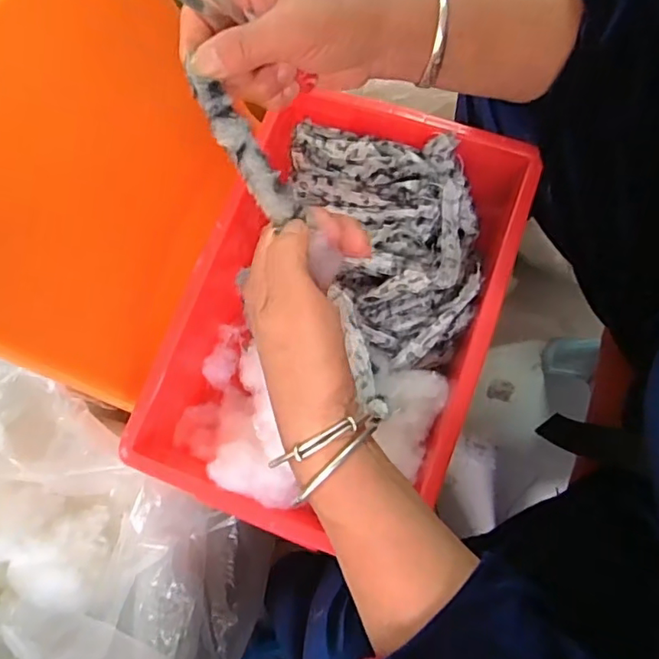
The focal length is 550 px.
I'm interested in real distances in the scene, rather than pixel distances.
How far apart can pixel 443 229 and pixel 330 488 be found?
0.287m

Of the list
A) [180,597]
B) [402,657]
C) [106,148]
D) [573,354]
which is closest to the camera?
[402,657]

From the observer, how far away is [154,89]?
0.407 m

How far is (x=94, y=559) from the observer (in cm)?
50.8

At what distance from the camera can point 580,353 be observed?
753 mm

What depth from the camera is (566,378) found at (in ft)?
2.538

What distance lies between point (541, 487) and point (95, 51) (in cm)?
76.3

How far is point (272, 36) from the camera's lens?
29.3cm

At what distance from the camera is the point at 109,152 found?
409 millimetres

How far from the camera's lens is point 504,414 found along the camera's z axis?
83.6 cm

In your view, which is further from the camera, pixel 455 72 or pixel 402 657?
pixel 455 72

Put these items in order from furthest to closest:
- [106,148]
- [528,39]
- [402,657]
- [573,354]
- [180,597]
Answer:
[573,354] > [180,597] > [106,148] > [528,39] > [402,657]

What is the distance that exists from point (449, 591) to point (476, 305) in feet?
0.801

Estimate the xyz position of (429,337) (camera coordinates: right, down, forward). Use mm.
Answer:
(84, 6, 465)

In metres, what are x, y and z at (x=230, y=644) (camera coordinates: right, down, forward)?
(-0.089, 0.281, 0.500)

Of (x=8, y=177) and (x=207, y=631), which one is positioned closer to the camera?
(x=8, y=177)

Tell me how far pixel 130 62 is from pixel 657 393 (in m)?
0.443

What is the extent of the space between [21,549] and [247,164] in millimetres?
383

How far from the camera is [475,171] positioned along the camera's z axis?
50.7 centimetres

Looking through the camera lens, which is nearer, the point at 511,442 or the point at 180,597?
the point at 180,597

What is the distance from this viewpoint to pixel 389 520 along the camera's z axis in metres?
0.289

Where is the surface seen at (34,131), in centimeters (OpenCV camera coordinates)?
(-19.7, -13.3, 36.2)

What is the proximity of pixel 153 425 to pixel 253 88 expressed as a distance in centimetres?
30.4
